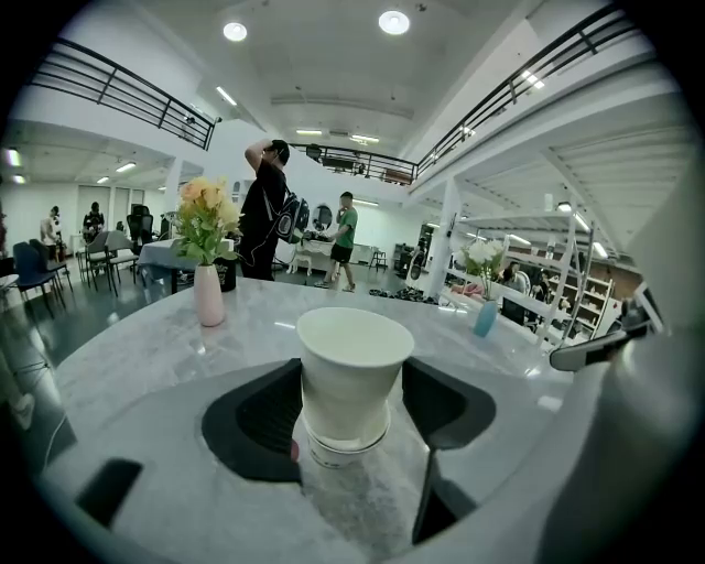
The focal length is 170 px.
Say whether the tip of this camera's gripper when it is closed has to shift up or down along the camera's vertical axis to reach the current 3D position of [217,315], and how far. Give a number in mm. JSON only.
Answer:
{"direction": "down", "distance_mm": 26}

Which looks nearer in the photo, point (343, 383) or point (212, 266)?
point (343, 383)

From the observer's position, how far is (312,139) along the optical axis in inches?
195.42

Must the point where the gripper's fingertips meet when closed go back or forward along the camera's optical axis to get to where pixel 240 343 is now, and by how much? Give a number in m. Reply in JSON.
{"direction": "forward", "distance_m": 0.154}

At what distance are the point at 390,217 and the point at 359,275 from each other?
250.8 cm

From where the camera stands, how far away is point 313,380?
0.071 m

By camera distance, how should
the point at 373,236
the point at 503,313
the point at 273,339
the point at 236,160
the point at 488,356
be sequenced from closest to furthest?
1. the point at 273,339
2. the point at 488,356
3. the point at 503,313
4. the point at 236,160
5. the point at 373,236

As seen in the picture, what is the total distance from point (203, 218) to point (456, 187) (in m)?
3.442

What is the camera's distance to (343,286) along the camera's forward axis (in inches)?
121.73

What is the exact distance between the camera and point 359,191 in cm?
466.1

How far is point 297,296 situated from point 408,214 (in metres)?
5.610

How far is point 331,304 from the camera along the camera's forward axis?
510mm

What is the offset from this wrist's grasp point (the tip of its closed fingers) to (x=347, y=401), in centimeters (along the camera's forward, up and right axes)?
(-4.1, -0.6, -1.0)

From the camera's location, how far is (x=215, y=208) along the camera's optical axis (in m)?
0.258

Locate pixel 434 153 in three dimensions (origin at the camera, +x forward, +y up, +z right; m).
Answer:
(3.501, 3.243, 2.143)

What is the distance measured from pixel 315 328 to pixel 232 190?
4.359m

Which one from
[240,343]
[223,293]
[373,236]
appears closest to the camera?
[240,343]

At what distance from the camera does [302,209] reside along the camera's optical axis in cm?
129.2

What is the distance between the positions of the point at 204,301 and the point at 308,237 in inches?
117.74

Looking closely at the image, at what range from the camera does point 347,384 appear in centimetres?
6.5

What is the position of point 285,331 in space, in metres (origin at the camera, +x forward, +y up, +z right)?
(0.336, -0.116, -0.144)

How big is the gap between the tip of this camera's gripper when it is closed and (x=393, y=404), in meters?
0.168

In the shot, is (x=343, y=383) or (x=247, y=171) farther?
(x=247, y=171)

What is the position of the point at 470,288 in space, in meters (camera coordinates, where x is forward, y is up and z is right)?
(2.973, -0.218, 2.409)

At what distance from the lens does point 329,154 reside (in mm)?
4506

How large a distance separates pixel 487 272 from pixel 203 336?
28.96 inches

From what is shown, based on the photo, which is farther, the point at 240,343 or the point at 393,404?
the point at 240,343
